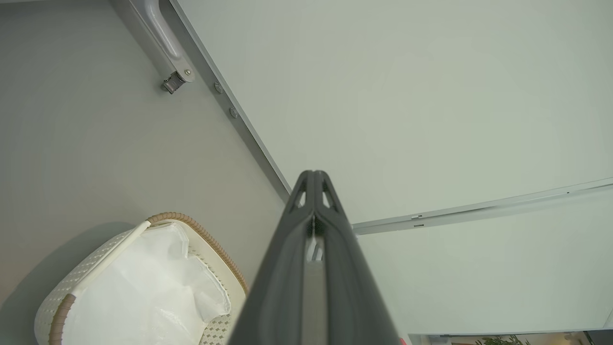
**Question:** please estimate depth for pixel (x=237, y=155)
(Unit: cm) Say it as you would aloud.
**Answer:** Seventy-eight centimetres.

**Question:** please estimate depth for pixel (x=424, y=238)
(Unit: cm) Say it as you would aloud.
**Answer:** Ninety-one centimetres.

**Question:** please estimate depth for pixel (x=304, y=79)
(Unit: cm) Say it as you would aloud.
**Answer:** Sixty-four centimetres.

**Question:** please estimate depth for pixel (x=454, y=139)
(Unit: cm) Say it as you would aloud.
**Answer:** Sixty-five centimetres.

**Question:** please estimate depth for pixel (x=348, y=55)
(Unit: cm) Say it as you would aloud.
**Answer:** Fifty-eight centimetres.

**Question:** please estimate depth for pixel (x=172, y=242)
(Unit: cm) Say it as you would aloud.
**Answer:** Forty-one centimetres.

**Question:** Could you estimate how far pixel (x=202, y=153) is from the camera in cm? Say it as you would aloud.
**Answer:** Sixty-five centimetres.

